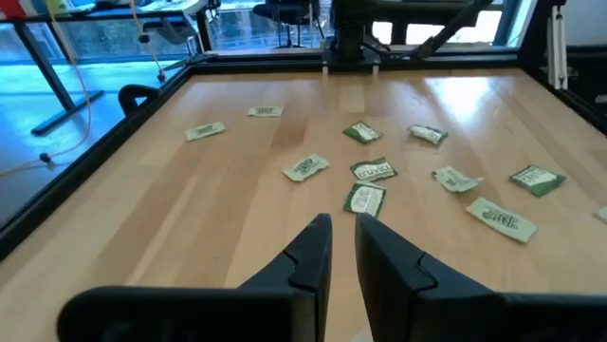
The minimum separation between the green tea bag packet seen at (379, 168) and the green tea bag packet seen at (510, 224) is 0.09 meters.
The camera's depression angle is 37°.
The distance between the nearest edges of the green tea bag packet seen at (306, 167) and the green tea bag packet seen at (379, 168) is 0.03 meters.
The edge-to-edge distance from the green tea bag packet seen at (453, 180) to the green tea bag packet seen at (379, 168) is 0.04 meters.
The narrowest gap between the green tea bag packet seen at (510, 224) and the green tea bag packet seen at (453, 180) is 0.02 meters.
